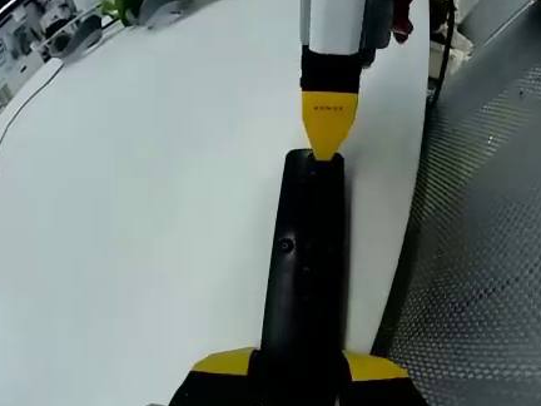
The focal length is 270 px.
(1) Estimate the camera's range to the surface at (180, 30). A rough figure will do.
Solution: approximately 361 mm
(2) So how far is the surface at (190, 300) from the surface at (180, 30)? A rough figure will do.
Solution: approximately 426 mm
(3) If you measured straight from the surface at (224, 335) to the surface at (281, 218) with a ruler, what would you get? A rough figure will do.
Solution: approximately 69 mm
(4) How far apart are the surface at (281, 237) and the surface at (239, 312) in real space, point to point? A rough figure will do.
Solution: approximately 47 mm
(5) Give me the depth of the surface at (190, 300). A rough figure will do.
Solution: approximately 138 mm
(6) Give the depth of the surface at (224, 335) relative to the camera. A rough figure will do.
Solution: approximately 126 mm
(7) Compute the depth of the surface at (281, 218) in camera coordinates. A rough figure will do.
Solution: approximately 131 mm
